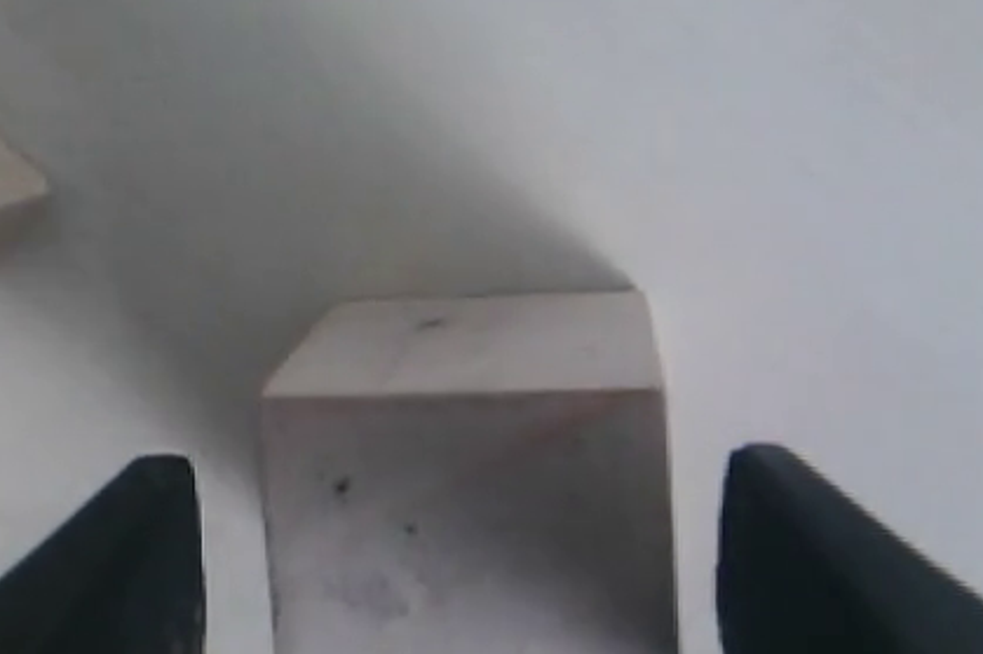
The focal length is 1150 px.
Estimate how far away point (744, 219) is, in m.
0.144
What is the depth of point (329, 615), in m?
0.114
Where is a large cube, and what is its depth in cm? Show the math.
Location: (468, 458)
Edge pixels: (267, 545), (670, 523)
Span in pixels = sqrt((670 - 267)**2 + (545 - 523)**2) = 404 px
True span ~ 3.9 cm
Depth = focal length * true span / span in pixels = 1150 * 3.9 / 404 = 11.1 cm
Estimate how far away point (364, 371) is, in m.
0.120
